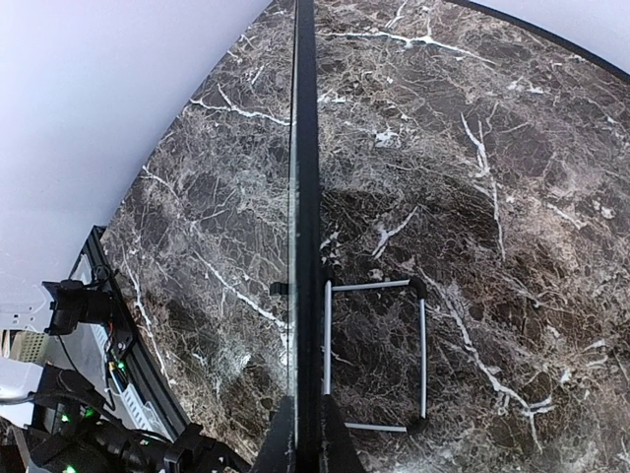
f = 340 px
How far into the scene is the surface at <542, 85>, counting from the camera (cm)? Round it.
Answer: 30
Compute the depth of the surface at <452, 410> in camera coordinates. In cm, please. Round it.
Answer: 28
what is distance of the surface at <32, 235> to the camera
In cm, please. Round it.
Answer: 55
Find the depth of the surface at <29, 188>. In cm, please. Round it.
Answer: 50
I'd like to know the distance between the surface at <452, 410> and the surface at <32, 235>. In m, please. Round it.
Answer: 0.79
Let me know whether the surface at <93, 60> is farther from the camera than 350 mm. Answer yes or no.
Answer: Yes.
